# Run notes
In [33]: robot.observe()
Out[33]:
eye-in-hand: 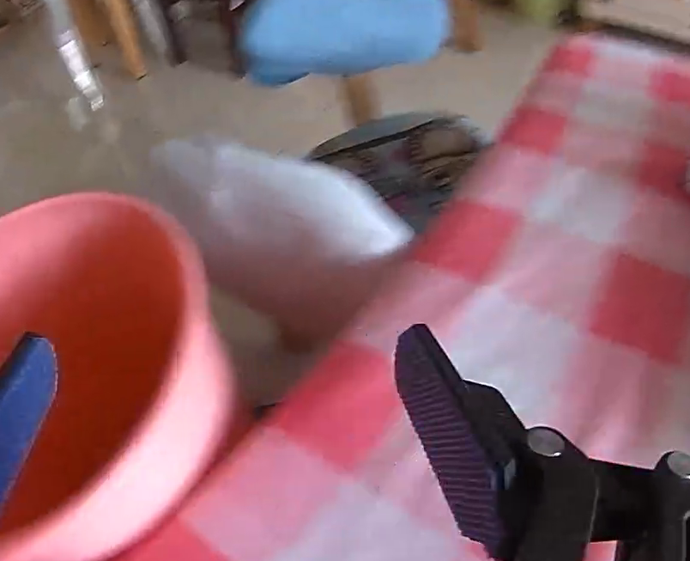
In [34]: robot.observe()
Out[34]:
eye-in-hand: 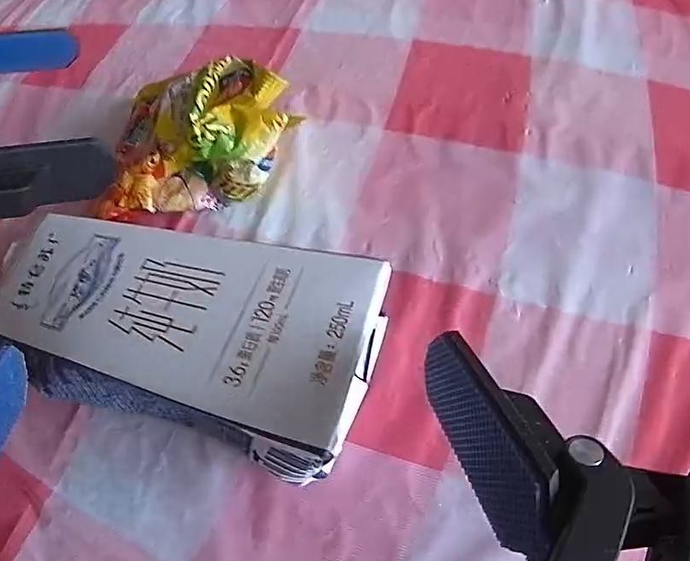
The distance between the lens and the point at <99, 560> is 0.139 m.
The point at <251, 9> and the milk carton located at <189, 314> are 0.189 m apart.
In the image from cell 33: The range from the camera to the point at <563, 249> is 0.272 m.
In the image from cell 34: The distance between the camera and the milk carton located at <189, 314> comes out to 0.140 m.
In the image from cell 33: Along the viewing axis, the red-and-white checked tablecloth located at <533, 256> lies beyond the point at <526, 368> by 0.040 m.
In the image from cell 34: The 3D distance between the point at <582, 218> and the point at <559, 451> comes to 0.111 m.
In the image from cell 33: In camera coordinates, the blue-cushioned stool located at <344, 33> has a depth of 0.573 m.
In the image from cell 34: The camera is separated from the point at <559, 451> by 0.084 m.
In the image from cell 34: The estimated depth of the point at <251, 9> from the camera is 0.251 m.
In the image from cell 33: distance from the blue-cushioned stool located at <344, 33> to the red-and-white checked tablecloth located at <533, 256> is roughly 0.420 m
